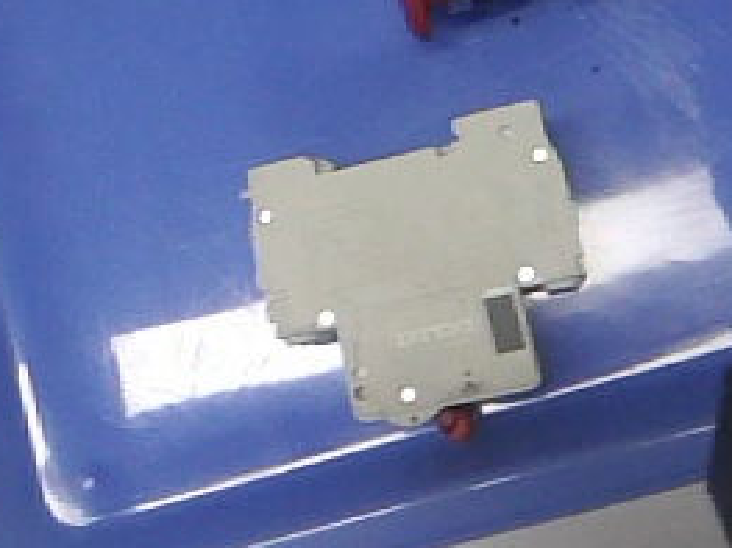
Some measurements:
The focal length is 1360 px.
I need to know if the grey breaker at (421, 262) is closer than 22 centimetres to the camera. Answer yes or no. No
Depth reading at the surface at (137, 368)? (Unit: cm) Round it. 37 centimetres, roughly.
Distance of the surface at (396, 529) from the lens? (Unit: cm) Round it. Its depth is about 33 centimetres.
the camera and the surface at (391, 45) less than 27 centimetres apart? Answer yes or no. No
the depth at the surface at (421, 15)? (Unit: cm) Round it. That's 34 centimetres.
